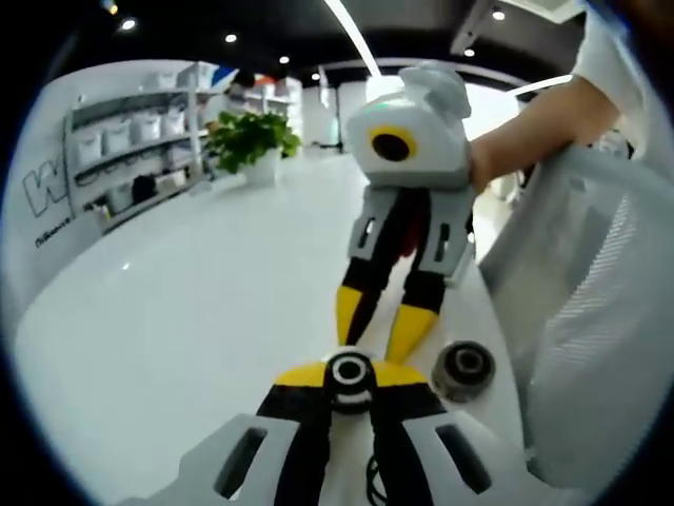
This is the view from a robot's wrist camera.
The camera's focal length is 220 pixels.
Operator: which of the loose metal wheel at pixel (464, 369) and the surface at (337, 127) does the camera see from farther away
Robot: the surface at (337, 127)
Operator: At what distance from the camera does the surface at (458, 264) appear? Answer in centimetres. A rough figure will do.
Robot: around 12 centimetres
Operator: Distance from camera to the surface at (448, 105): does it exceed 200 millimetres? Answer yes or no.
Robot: no
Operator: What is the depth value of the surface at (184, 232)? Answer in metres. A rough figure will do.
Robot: around 0.40 metres
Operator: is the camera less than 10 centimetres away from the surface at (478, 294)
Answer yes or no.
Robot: no
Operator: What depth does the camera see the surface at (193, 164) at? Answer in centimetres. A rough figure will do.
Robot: around 214 centimetres
